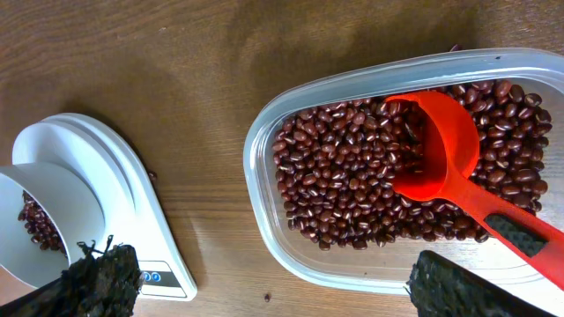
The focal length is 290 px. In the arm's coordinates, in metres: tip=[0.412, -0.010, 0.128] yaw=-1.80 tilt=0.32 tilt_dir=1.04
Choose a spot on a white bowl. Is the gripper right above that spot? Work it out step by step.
White bowl: pixel (57, 189)
Where the gripper would land: (321, 173)
Error right in the picture ~ -0.207 m
Error up in the picture ~ -0.035 m
Picture right, in the arm's axes = (cos(yaw), sin(yaw)) = (cos(-1.80), sin(-1.80)) = (-0.227, -0.974)
Picture up, in the arm's axes = (-sin(yaw), cos(yaw)) = (0.974, -0.227)
Move = error right * picture right + error up * picture up = -0.207 * (-0.227, -0.974) + (-0.035) * (0.974, -0.227) = (0.013, 0.210) m
Target = tip + move = (0.412, -0.010) + (0.013, 0.210) = (0.425, 0.200) m
Distance to move = sqrt(0.013**2 + 0.210**2) = 0.210 m
Lined up (within 0.02 m)? 0.210 >= 0.02, so no
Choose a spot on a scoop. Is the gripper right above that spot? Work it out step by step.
Scoop: pixel (533, 239)
Where the gripper would land: (321, 173)
Error right in the picture ~ 0.082 m
Error up in the picture ~ 0.007 m, after correcting for the viewing angle (in raw pixels, the point is below the landing spot)
Picture right, in the arm's axes = (cos(yaw), sin(yaw)) = (cos(-1.80), sin(-1.80)) = (-0.227, -0.974)
Picture up, in the arm's axes = (-sin(yaw), cos(yaw)) = (0.974, -0.227)
Move = error right * picture right + error up * picture up = 0.082 * (-0.227, -0.974) + 0.007 * (0.974, -0.227) = (-0.012, -0.081) m
Target = tip + move = (0.412, -0.010) + (-0.012, -0.081) = (0.400, -0.091) m
Distance to move = sqrt((-0.012)**2 + (-0.081)**2) = 0.082 m
Lined up (within 0.02 m)? 0.082 >= 0.02, so no
